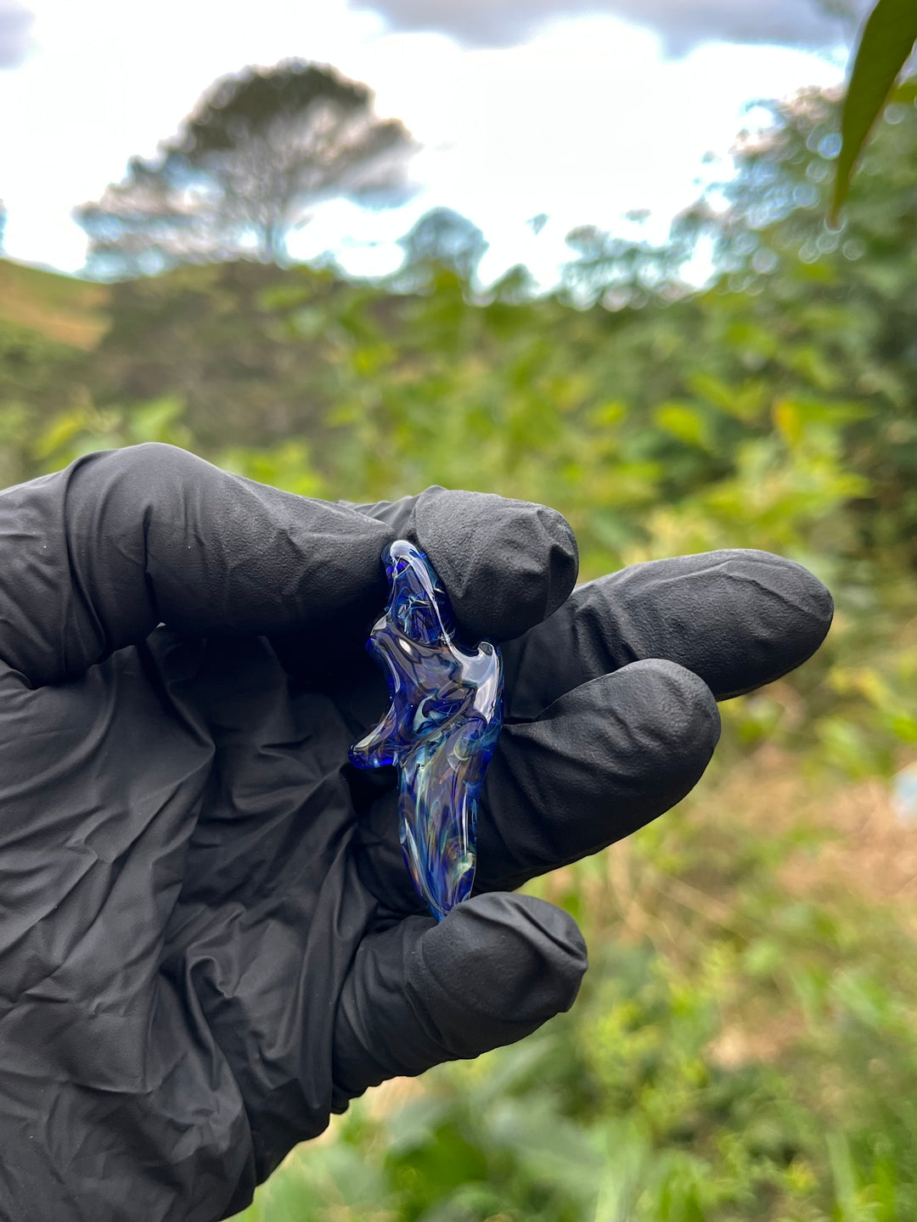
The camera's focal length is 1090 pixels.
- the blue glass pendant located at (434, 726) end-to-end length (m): 0.05
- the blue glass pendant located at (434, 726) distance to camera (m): 0.16
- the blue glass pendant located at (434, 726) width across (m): 0.02
